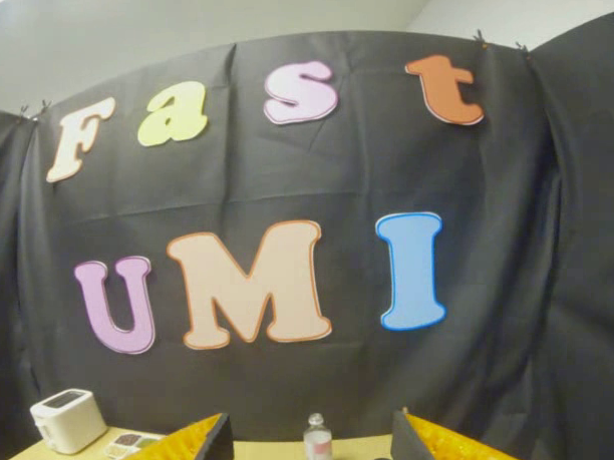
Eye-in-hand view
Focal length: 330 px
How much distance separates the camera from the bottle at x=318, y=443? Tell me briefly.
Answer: The camera sees the bottle at x=318, y=443 at a depth of 52.7 centimetres.
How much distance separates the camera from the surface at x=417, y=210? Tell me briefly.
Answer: The camera sees the surface at x=417, y=210 at a depth of 74.8 centimetres.
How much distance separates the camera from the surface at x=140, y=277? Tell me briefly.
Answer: The camera sees the surface at x=140, y=277 at a depth of 73.1 centimetres.
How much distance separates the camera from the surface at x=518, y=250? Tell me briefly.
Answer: The camera sees the surface at x=518, y=250 at a depth of 70.8 centimetres.
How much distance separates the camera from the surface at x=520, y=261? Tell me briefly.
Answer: The camera sees the surface at x=520, y=261 at a depth of 72.0 centimetres.
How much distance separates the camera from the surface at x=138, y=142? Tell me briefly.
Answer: The camera sees the surface at x=138, y=142 at a depth of 77.9 centimetres.
